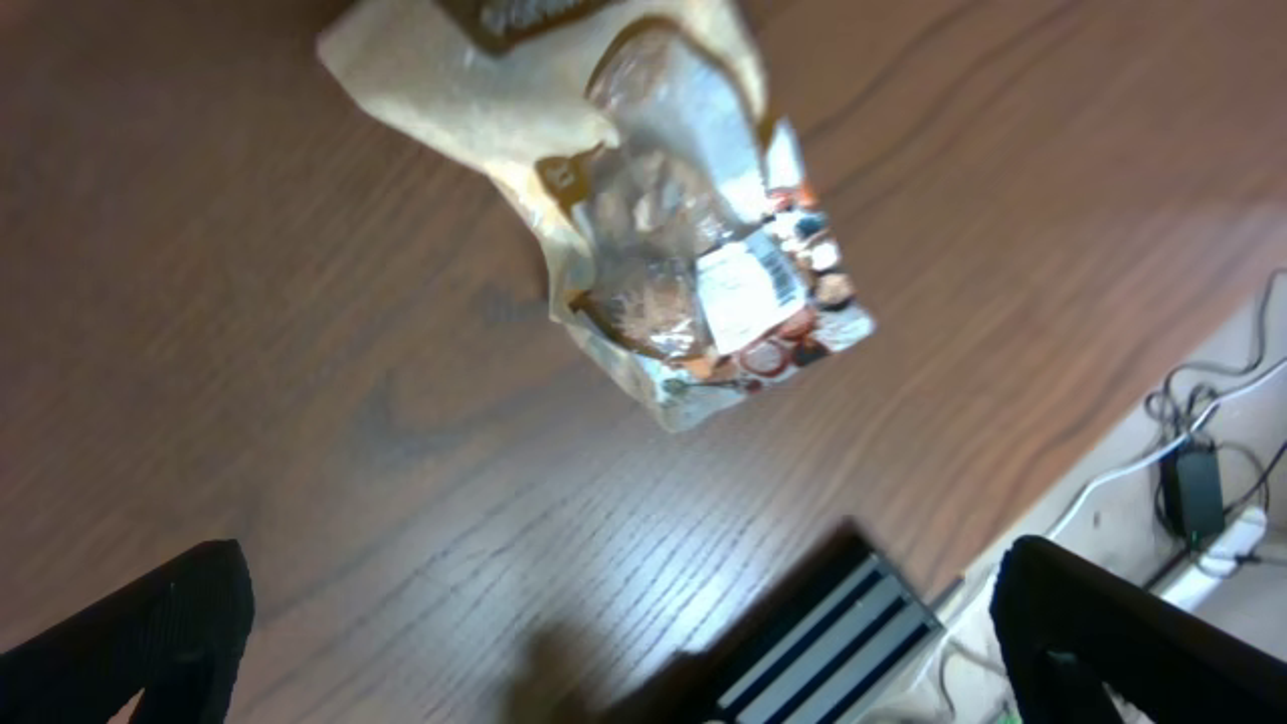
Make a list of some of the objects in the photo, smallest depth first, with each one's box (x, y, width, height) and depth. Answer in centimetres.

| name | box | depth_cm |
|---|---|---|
| brown snack bag | [320, 0, 555, 430] | 26.0 |
| black power adapter | [1160, 444, 65, 103] | 130.9 |
| white power strip | [1158, 507, 109, 106] | 133.1 |

